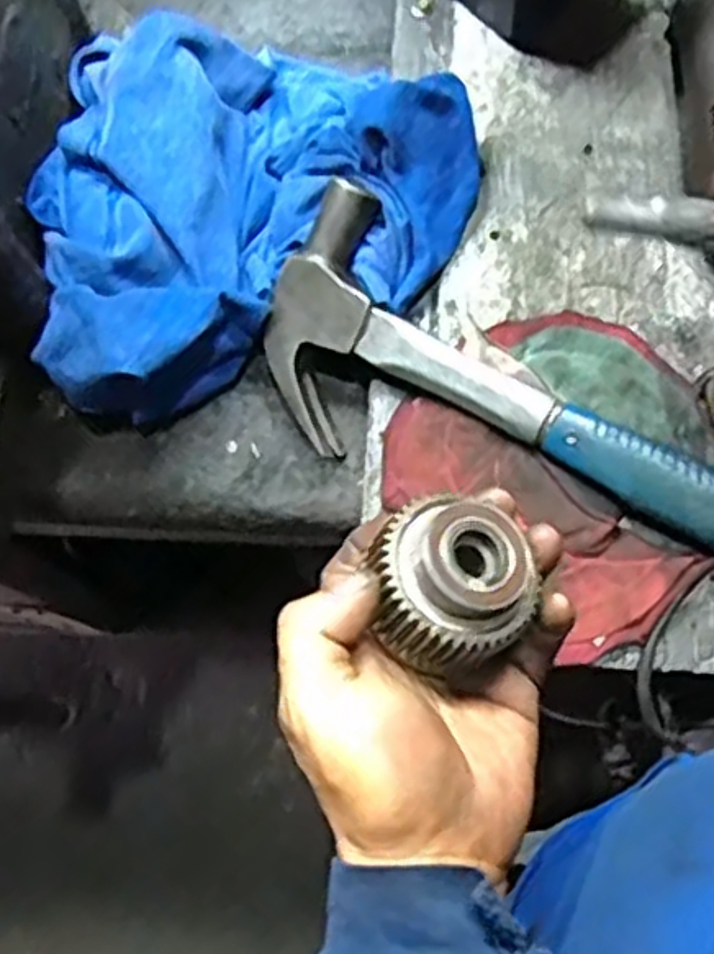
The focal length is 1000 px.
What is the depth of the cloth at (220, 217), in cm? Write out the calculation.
Edges: (26, 205), (476, 205)
Physical size: about 22.6 cm
Apparent size = 476 - 26 = 450 px
Distance = focal length * physical size / apparent size = 1000 * 22.6 / 450 = 50.2 cm
